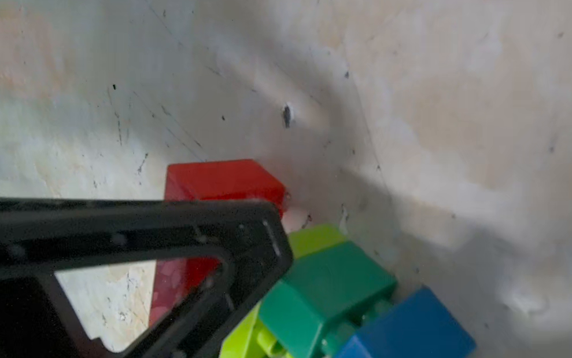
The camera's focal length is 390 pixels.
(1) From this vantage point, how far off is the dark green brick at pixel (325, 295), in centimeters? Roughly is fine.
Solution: Roughly 9 centimeters from the viewpoint.
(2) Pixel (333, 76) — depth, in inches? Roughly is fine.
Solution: Looks like 4 inches.
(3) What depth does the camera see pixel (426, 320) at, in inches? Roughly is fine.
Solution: About 3 inches.
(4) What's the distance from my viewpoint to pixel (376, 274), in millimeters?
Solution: It's about 101 millimeters away.
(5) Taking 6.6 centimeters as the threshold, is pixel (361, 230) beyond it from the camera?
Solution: Yep
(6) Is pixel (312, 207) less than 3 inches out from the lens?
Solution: Nope
